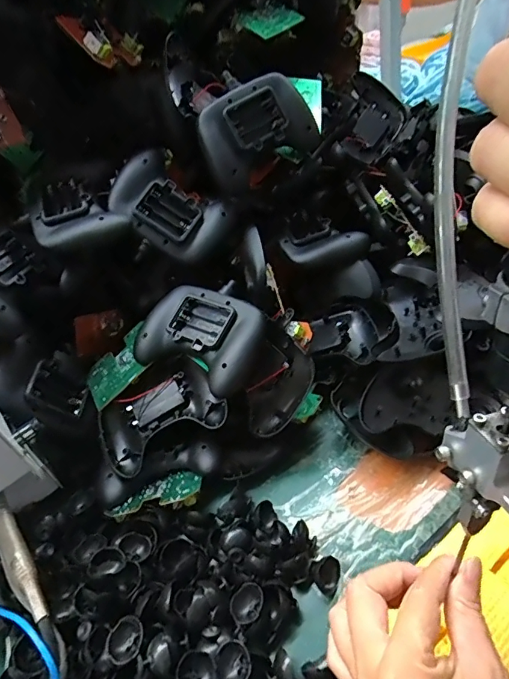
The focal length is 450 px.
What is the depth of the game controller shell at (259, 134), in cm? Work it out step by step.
Edge pixels: (206, 163), (306, 102)
Actual span ≈ 11.5 cm
Span in the image = sqrt((306 - 206)^2 + (163 - 102)^2) = 117 px
Distance from the camera = focal length * actual span / span in the image = 450 * 11.5 / 117 = 44.2 cm
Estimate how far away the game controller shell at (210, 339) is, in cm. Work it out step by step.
Edge pixels: (149, 314), (257, 362)
Actual span ≈ 10.7 cm
Span in the image = sqrt((257 - 149)^2 + (362 - 314)^2) = 118 px
Distance from the camera = focal length * actual span / span in the image = 450 * 10.7 / 118 = 40.8 cm
